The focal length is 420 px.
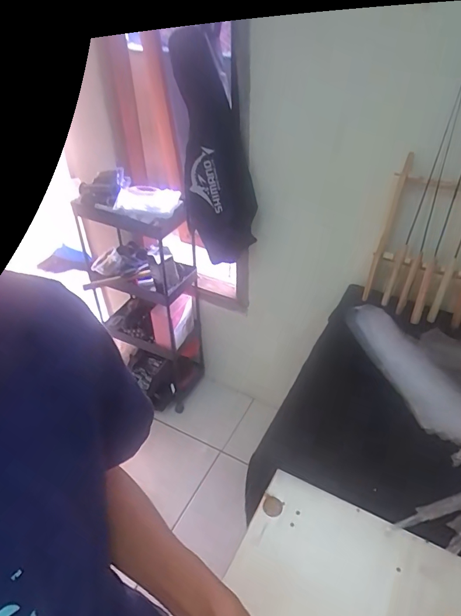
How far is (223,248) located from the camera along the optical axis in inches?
44.75

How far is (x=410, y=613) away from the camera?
0.613 m

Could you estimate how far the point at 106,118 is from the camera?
1.268m

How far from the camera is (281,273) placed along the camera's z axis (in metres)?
1.463

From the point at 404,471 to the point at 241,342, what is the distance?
0.986 m

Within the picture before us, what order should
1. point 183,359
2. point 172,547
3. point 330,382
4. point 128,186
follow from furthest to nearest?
point 183,359
point 128,186
point 330,382
point 172,547

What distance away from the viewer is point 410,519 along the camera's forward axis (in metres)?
0.693

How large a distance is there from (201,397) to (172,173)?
0.888m

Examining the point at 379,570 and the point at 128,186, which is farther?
the point at 128,186

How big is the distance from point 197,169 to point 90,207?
0.373m

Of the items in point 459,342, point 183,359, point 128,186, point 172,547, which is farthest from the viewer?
point 183,359

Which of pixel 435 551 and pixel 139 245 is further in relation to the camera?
pixel 139 245

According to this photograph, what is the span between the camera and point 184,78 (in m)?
1.013

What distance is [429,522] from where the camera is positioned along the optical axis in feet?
2.252

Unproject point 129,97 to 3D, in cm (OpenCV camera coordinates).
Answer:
(-30.8, -63.8, 128.1)

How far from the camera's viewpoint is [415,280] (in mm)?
1051

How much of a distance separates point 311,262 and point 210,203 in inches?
15.62

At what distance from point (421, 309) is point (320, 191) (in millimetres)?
414

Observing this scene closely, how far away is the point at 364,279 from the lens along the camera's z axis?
3.803 feet

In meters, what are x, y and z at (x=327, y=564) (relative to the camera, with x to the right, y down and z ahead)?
(0.153, 0.406, 0.667)

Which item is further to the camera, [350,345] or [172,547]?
[350,345]

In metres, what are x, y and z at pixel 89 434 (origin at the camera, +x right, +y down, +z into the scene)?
(-0.101, 0.090, 0.302)

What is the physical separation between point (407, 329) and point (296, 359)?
1.982ft
